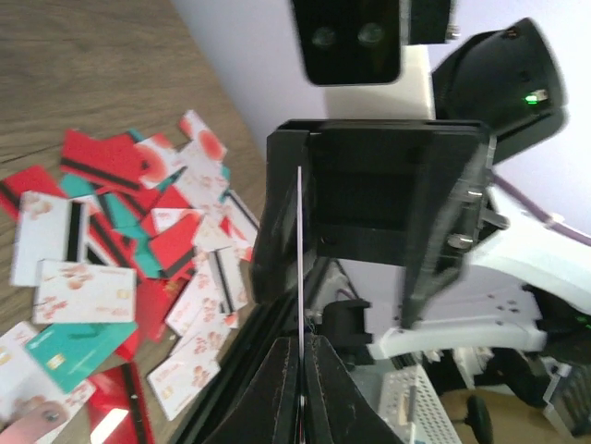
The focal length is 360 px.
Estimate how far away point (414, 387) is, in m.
0.714
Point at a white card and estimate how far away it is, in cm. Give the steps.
Location: (75, 291)
Endpoints: (84, 264), (84, 322)
Size in the image = 322 - 264 = 58 px
Real size: about 5.4 cm
Depth = focal length * real size / size in the image = 360 * 5.4 / 58 = 33.5 cm
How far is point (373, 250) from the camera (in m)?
0.182
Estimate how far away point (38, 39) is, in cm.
38.3
